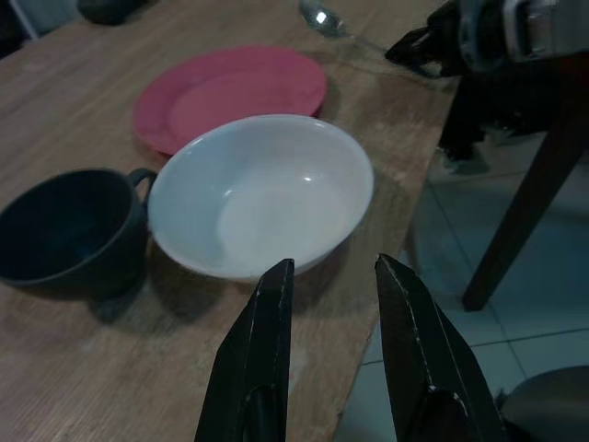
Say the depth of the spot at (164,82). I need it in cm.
45.1 centimeters

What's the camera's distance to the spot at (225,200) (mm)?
310 millimeters

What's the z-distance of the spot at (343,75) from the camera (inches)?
17.3 inches

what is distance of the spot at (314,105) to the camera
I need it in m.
0.382 meters

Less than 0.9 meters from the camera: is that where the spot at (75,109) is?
yes

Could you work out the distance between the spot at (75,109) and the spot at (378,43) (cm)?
38.8 centimeters

